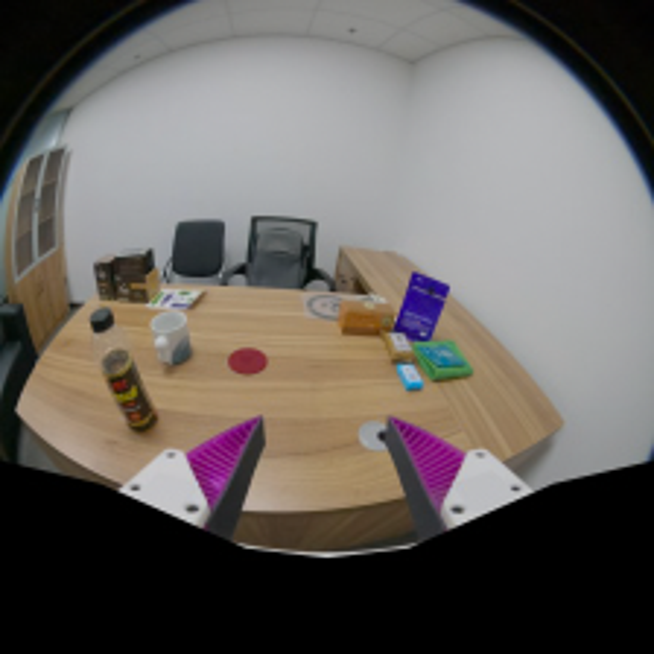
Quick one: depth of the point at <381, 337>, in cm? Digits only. 74.1
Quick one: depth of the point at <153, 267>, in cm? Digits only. 68.7
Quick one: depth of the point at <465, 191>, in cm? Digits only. 102.8
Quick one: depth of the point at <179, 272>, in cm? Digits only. 152.3
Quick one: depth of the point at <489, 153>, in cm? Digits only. 79.5
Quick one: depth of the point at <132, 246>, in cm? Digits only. 159.5
